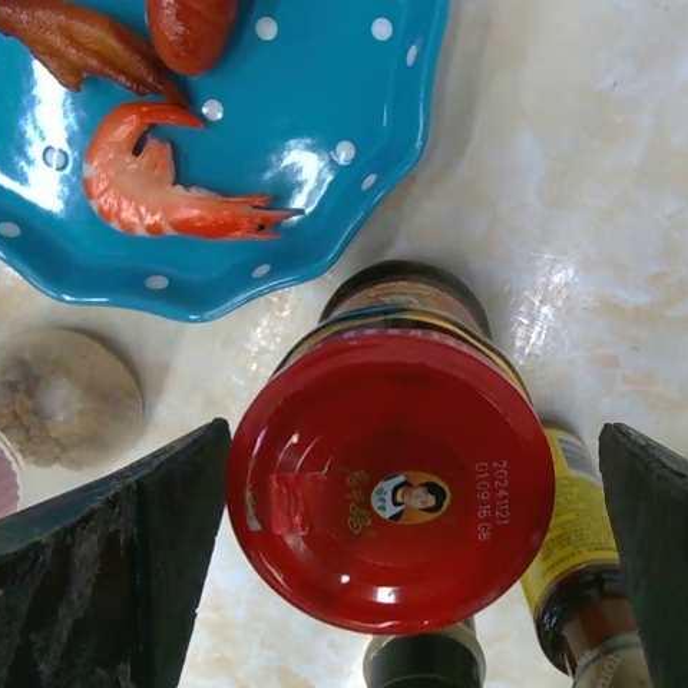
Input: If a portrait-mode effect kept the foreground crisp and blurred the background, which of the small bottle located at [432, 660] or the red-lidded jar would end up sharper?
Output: the red-lidded jar
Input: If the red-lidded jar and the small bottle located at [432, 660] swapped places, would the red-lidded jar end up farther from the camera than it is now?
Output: yes
